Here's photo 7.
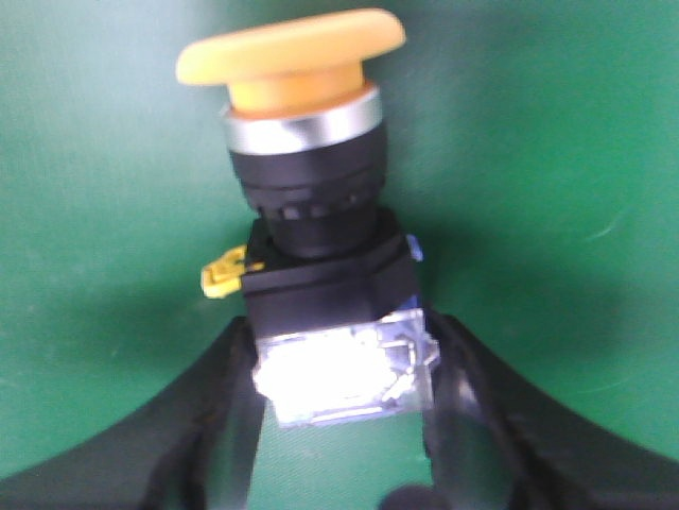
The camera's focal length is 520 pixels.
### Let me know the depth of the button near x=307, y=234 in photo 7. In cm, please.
9.8

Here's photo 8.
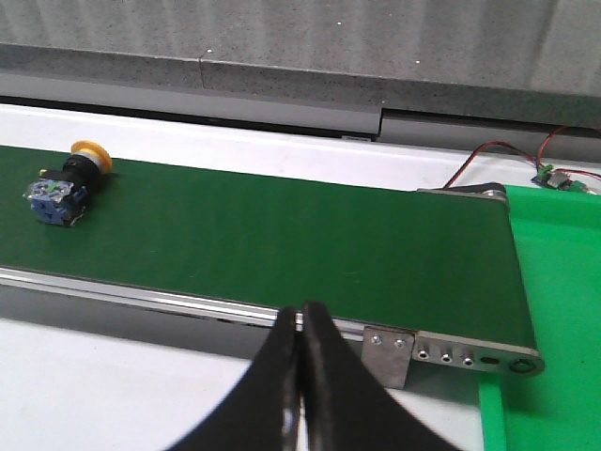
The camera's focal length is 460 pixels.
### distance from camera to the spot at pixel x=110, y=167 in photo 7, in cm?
11.9

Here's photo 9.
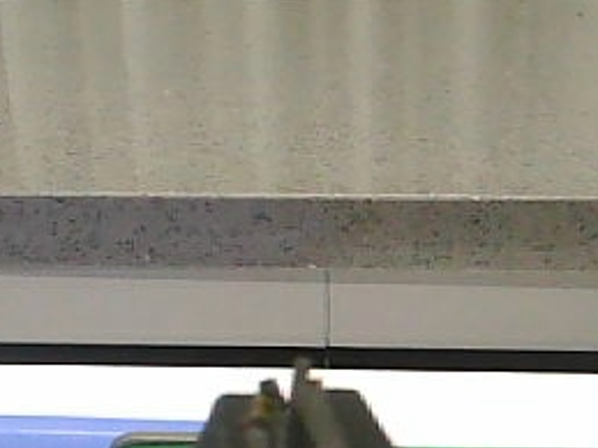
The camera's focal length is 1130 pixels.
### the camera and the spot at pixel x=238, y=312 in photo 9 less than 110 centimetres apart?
Yes.

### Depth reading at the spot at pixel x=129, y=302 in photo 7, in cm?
13.3

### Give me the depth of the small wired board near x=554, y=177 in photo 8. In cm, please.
51.5

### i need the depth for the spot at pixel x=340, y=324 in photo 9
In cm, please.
57.8

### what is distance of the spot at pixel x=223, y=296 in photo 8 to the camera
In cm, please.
32.9

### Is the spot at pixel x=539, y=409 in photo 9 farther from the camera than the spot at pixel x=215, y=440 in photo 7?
Yes.

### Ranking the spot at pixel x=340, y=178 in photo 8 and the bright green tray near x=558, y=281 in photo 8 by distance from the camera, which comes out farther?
spot at pixel x=340, y=178 in photo 8

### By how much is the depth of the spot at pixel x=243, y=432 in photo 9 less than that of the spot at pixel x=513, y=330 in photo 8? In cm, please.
19.5

